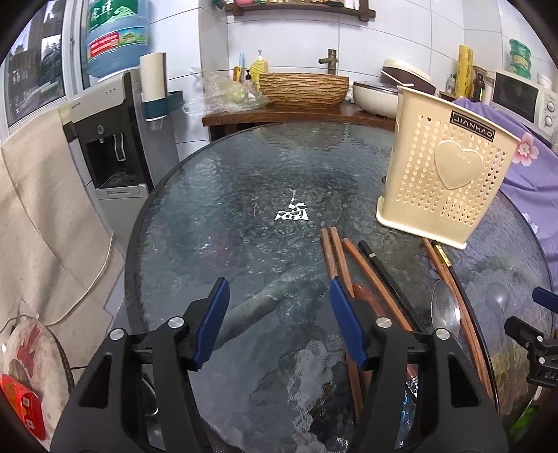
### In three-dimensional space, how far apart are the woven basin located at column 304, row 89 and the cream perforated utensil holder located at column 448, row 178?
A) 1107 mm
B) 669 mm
B)

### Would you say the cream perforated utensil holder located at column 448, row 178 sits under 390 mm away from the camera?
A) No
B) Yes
B)

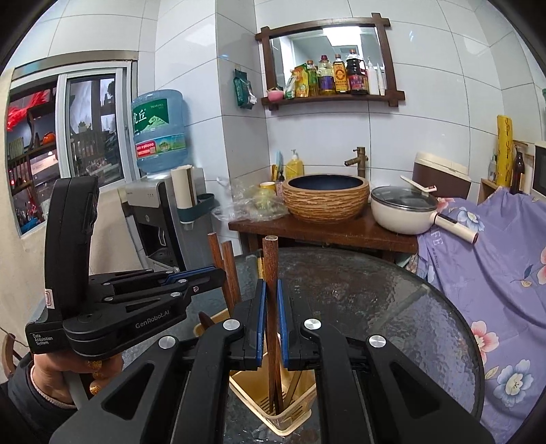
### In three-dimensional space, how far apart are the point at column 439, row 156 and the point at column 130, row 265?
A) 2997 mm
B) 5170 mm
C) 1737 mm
C)

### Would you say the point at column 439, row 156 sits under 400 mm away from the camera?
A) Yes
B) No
B)

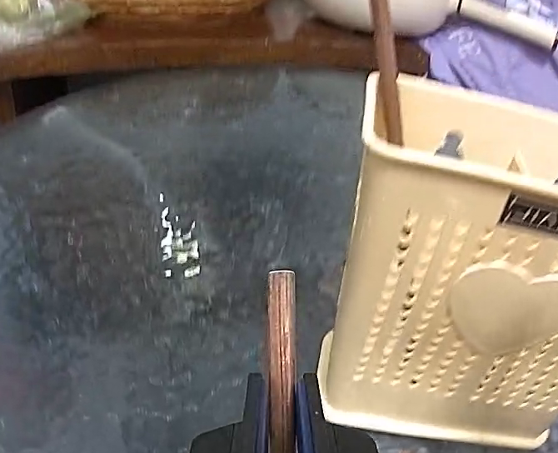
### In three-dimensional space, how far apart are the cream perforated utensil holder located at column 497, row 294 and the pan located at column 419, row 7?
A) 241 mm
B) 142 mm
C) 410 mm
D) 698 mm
D)

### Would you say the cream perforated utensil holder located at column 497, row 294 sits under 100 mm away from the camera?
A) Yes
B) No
B)

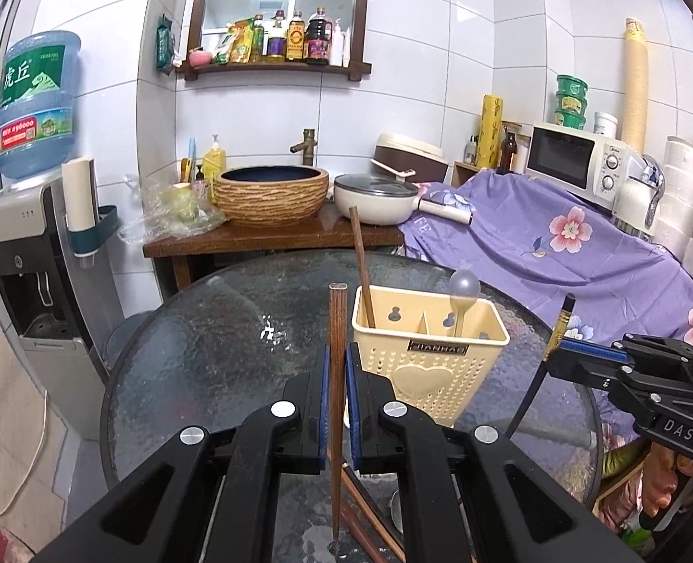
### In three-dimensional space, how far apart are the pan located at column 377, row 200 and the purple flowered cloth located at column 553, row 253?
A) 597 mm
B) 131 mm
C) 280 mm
A)

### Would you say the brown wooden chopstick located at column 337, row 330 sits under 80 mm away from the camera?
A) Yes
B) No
B)

